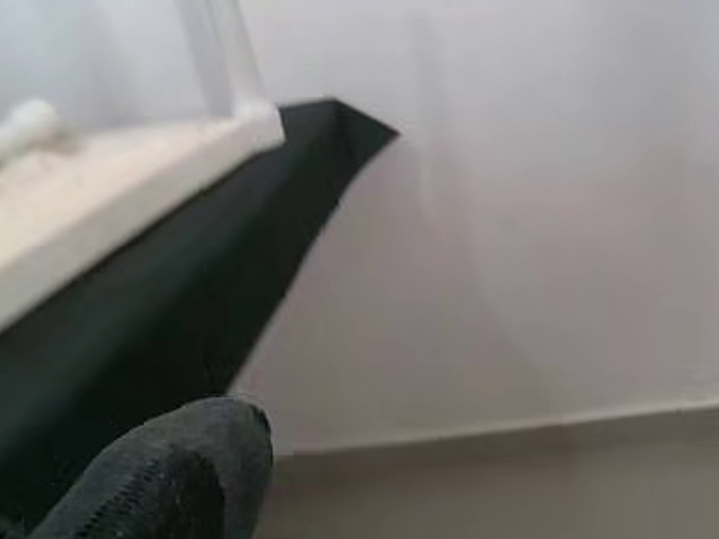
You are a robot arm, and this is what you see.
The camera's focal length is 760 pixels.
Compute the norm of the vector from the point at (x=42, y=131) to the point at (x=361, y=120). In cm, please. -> 35.2
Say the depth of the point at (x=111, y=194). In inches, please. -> 24.4
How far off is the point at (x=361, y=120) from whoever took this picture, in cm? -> 94.8
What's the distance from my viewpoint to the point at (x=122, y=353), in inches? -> 18.0
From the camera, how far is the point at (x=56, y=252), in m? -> 0.547
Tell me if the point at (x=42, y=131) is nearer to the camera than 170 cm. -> yes
